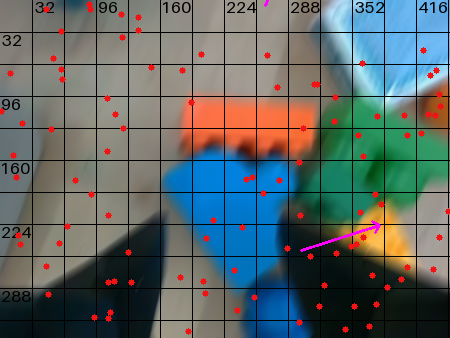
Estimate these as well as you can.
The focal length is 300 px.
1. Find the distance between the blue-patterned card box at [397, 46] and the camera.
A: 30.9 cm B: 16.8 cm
B: 16.8 cm
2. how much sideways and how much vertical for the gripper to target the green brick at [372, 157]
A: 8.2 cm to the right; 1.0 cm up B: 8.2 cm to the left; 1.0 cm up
A: 8.2 cm to the right; 1.0 cm up
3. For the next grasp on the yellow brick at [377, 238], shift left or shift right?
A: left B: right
B: right
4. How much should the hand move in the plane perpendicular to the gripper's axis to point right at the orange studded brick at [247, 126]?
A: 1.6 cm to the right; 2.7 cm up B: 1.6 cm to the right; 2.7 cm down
A: 1.6 cm to the right; 2.7 cm up
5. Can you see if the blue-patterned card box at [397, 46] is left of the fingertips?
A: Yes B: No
B: No
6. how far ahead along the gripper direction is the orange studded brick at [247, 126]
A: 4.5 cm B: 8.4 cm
A: 4.5 cm
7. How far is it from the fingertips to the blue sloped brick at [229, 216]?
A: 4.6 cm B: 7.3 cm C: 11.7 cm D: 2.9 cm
D: 2.9 cm
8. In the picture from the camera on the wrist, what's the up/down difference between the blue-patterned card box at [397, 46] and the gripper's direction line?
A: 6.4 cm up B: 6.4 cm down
A: 6.4 cm up
